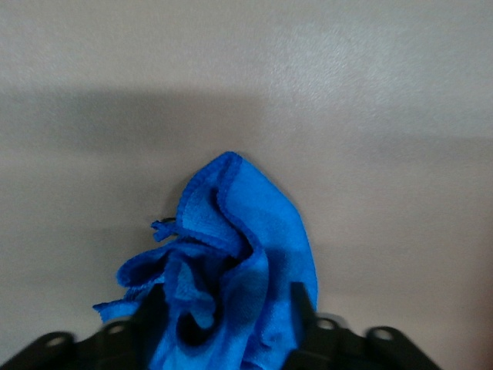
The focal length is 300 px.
Prompt: Find: distance between gripper tips and the cloth located at column 233, row 260. Measure in cm. A rough figure will do. Don't use digits.
Response: Two centimetres.

